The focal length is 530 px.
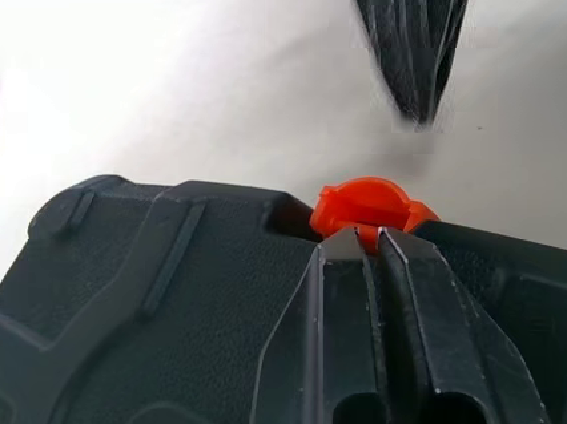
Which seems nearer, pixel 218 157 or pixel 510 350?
pixel 510 350

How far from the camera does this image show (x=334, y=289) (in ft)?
0.233

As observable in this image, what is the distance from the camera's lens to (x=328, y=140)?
19.6 cm

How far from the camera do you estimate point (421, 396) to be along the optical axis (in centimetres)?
5.9

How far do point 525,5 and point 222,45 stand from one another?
0.463 feet

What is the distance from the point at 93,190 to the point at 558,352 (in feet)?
0.431

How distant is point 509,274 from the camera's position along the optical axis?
95 mm

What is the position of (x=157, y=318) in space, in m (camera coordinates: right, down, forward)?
(-0.029, 0.025, 0.125)

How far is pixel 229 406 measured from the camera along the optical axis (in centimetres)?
10.7

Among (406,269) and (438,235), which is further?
(438,235)

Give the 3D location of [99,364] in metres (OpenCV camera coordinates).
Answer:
(-0.043, 0.036, 0.125)

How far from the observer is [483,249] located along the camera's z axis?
0.329 feet

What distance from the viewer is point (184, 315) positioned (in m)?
0.122

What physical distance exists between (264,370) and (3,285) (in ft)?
0.422

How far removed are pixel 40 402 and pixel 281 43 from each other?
0.567 ft

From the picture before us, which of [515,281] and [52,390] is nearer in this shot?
[515,281]

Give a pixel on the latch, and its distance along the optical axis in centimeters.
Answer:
(361, 204), 12.5 centimeters

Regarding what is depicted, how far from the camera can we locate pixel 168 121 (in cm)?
25.8
